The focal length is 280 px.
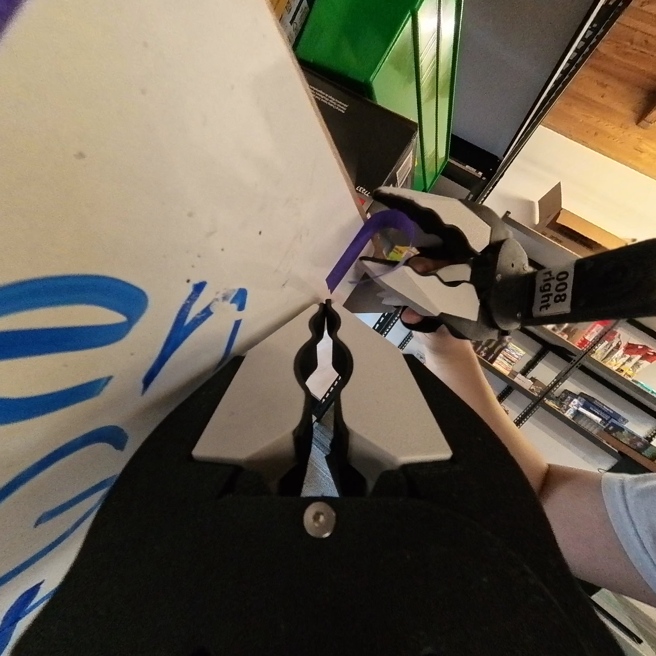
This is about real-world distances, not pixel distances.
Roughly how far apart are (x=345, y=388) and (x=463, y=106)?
0.98 metres

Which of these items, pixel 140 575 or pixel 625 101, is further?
pixel 625 101

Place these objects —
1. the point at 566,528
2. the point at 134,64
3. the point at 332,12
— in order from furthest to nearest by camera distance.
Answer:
the point at 566,528 → the point at 332,12 → the point at 134,64

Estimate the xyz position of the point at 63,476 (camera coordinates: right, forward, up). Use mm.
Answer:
(-61, 64, -34)

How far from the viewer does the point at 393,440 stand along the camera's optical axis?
0.07 metres

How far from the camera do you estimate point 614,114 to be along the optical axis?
258.5cm

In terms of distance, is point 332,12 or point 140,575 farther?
point 332,12

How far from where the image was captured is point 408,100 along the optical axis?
0.26 meters

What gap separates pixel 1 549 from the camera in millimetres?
60

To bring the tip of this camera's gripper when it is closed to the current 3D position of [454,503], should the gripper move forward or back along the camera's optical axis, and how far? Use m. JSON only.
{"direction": "back", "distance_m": 0.097}

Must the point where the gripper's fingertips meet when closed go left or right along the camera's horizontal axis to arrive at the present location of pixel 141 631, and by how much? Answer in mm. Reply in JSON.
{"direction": "left", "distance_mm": 26}

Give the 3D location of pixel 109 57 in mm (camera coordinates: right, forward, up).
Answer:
(-25, 31, 31)

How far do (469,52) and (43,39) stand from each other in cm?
88.1

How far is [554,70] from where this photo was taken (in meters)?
0.51

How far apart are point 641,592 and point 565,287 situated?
30.8 centimetres

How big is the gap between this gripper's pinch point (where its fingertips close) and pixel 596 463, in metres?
4.11

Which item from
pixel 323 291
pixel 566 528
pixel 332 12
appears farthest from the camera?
pixel 566 528

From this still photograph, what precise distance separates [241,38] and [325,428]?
1.30 m

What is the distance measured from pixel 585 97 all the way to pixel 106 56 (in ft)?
13.82

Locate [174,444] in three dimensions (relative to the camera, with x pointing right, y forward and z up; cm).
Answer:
(-3.8, 6.7, -2.8)

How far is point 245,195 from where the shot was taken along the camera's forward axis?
61mm

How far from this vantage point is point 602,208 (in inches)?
105.66

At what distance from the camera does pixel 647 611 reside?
5.488ft

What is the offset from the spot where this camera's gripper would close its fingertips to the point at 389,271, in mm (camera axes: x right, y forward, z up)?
(36, 6, 18)

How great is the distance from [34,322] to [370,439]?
0.07 meters

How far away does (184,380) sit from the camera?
84mm

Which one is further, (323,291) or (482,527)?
(323,291)
